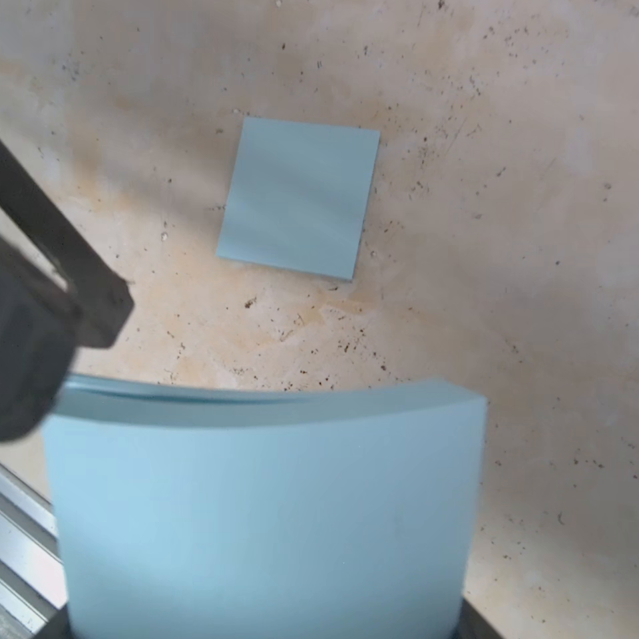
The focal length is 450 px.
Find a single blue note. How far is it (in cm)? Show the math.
Location: (299, 199)
Edges: (284, 269), (312, 123)
Size in pixels = √((312 − 284)² + (269 − 123)²) = 149 px
True size ≈ 7.6 cm
Distance = focal length × true size ÷ size in pixels = 450 × 7.6 ÷ 149 = 23.0 cm
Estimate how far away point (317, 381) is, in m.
0.23
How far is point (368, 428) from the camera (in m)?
0.06
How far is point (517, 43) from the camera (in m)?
0.23
